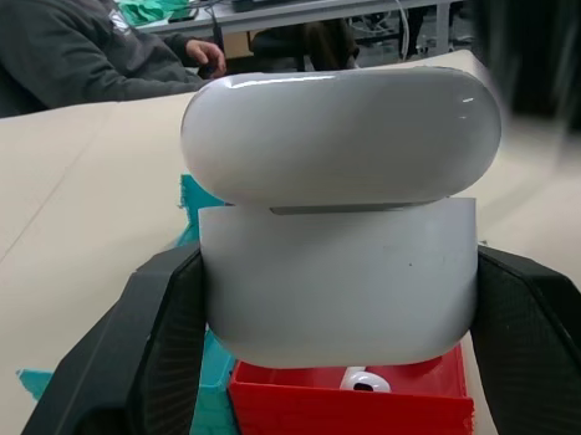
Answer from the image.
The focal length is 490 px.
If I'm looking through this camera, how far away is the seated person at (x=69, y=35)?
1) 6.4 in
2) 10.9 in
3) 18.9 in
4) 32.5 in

4) 32.5 in

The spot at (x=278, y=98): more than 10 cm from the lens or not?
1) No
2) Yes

1) No

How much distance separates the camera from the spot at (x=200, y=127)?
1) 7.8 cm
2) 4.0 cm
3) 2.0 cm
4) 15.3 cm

1) 7.8 cm

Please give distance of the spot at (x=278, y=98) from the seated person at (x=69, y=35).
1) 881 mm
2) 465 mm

1) 881 mm

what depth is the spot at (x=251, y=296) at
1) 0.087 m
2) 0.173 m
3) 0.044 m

1) 0.087 m

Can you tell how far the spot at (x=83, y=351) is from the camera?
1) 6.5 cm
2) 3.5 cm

1) 6.5 cm

